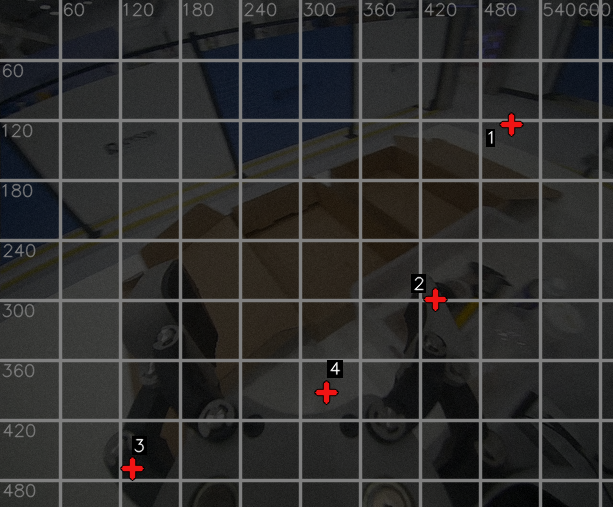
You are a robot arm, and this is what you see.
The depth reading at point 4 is 310 mm.
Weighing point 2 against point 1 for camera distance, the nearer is point 2.
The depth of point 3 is 59 mm.
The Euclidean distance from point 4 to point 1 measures 3718 mm.
